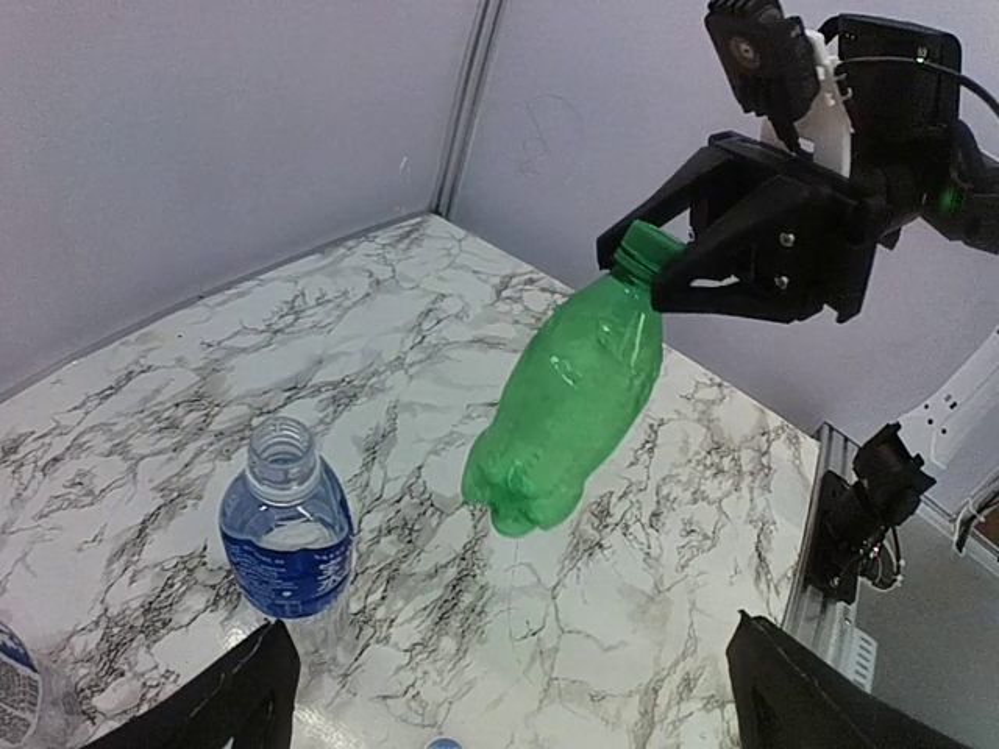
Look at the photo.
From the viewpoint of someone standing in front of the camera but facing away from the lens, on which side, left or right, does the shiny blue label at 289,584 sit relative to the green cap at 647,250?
left
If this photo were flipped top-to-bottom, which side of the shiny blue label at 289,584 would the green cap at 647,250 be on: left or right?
right
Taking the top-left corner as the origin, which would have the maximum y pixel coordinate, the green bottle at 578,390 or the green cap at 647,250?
the green bottle
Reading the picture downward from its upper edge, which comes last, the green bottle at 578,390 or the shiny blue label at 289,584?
the shiny blue label
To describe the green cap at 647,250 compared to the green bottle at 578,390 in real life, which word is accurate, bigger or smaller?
smaller
